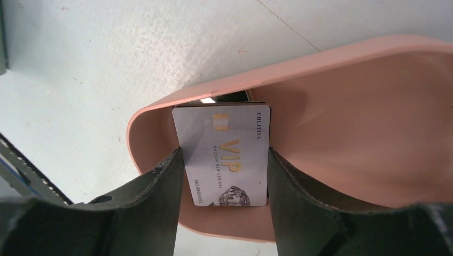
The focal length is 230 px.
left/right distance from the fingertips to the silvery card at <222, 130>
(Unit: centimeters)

left 0.2 cm

